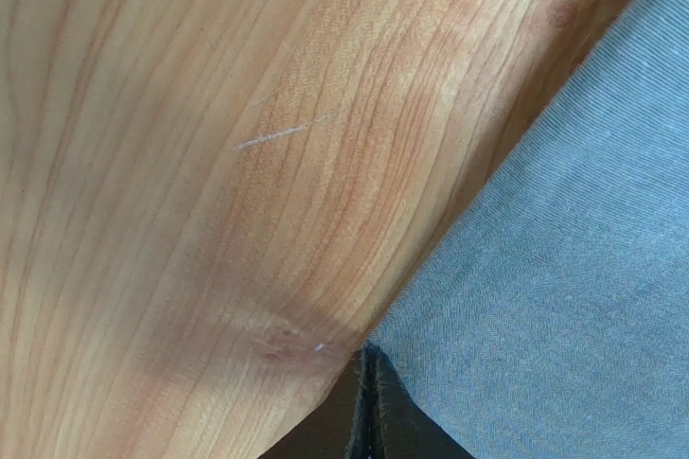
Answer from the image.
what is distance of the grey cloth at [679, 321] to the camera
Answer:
14.5 cm.
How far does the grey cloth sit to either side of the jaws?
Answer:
7.3 cm to the right.
